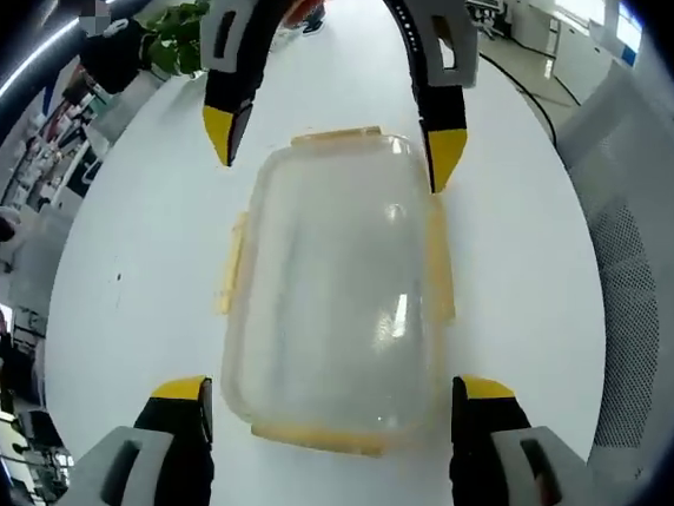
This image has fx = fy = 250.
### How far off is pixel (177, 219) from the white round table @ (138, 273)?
0.100 metres

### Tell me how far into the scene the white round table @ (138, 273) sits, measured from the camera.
0.272 metres

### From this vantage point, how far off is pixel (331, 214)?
0.221 metres

